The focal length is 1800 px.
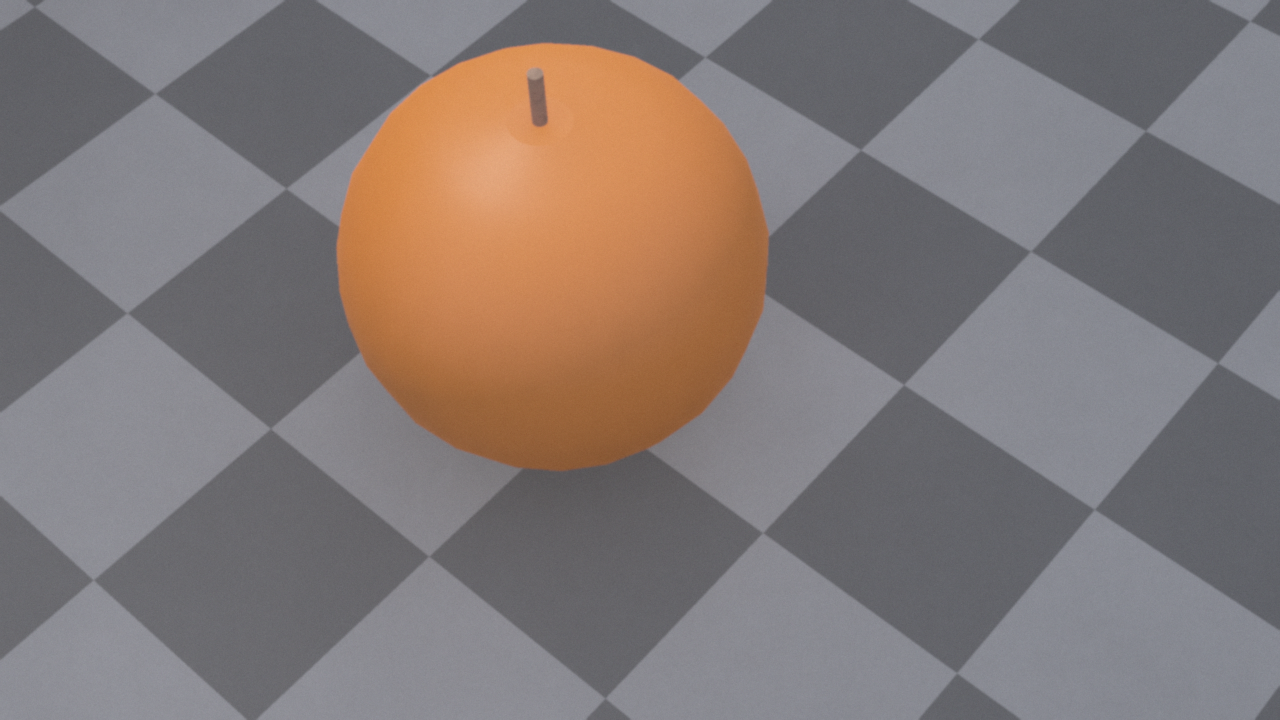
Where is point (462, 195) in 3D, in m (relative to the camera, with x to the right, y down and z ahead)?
(-0.027, -0.025, 0.270)

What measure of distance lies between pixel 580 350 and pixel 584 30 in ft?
0.421

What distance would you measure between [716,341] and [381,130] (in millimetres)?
64

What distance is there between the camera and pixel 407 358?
0.279 m

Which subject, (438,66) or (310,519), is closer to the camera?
(310,519)

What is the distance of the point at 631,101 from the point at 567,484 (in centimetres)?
7.2

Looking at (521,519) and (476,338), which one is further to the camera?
(521,519)

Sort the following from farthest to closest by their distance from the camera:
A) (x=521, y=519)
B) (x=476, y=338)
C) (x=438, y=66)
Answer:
1. (x=438, y=66)
2. (x=521, y=519)
3. (x=476, y=338)

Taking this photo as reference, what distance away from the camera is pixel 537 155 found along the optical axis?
0.271 meters

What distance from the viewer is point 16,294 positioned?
1.121 ft

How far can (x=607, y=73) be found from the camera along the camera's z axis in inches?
11.15

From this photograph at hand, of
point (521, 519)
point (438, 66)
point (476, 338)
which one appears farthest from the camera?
point (438, 66)

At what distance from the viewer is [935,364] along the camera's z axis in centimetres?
32.6

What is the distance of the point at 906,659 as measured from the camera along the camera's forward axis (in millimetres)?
292

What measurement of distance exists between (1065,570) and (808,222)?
0.281 ft

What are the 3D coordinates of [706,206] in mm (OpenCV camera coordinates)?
(10, -24, 277)

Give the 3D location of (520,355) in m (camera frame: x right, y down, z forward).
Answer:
(-0.018, -0.001, 0.270)

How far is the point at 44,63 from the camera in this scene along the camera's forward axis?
37.7 centimetres

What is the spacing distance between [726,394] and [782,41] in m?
0.090

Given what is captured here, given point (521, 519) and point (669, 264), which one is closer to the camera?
point (669, 264)

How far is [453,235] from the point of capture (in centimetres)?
26.9

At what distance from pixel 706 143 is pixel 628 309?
0.032 m

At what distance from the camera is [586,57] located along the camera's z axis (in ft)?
0.943
